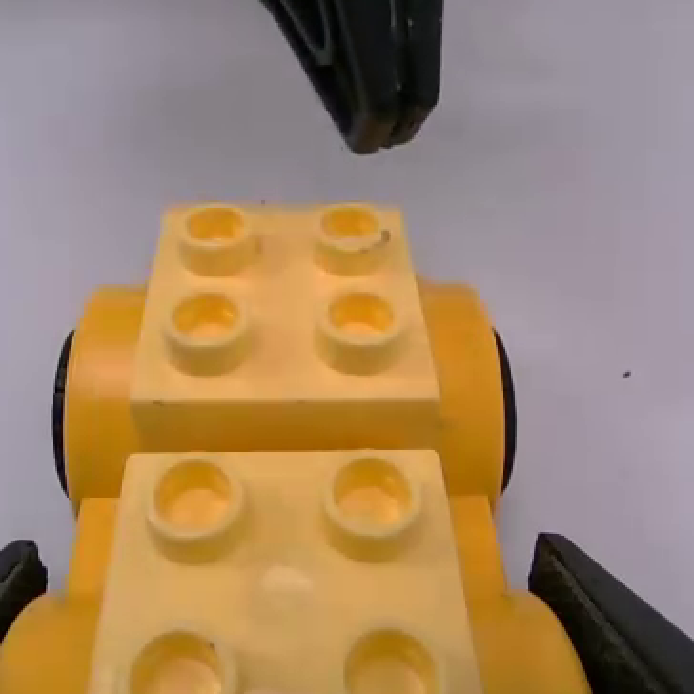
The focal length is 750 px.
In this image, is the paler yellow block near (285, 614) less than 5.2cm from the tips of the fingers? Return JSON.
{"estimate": true}
